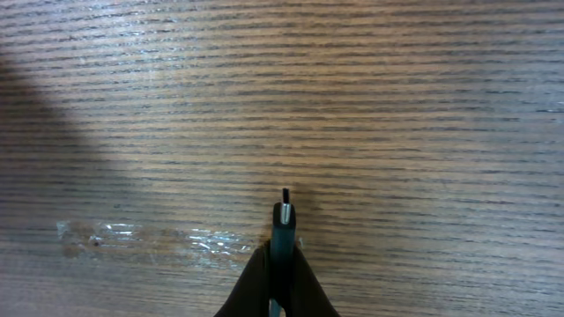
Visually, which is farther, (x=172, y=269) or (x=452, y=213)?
(x=172, y=269)

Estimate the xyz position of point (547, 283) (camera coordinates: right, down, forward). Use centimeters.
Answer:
(8.3, 3.9, 8.7)

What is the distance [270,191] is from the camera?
87mm

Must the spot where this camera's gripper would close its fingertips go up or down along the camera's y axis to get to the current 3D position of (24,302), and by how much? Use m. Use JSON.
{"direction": "down", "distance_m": 0.027}

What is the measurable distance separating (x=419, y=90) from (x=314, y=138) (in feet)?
0.095

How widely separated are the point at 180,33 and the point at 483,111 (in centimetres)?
7.9

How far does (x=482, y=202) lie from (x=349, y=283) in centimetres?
4.8

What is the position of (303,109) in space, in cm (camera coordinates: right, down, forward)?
(0.7, -1.3, 7.6)

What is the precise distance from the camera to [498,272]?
8.8 cm

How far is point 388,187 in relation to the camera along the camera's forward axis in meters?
0.082

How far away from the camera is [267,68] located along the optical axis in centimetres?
7.3

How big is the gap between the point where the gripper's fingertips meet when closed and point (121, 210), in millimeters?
56

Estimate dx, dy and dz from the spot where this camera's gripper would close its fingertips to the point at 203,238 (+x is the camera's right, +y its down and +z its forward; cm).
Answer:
(-2.5, -0.8, 0.2)

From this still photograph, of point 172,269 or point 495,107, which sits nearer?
point 495,107

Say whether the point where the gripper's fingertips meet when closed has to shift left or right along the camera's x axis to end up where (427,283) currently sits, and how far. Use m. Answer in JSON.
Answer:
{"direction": "right", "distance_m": 0.049}

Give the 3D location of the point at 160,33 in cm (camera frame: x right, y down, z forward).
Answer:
(-3.0, -3.2, 7.3)

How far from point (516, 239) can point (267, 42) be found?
9.1 centimetres

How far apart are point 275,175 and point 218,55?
0.120 ft

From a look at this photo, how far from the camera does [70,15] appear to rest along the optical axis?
2.91 inches

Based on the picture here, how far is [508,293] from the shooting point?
3.56 inches

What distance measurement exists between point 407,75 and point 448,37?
0.012 m

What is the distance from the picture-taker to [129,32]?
0.243 feet

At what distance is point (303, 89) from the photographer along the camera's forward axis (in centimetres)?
7.4

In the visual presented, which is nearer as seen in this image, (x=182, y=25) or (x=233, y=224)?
(x=182, y=25)

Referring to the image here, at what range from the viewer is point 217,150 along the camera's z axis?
0.084 metres
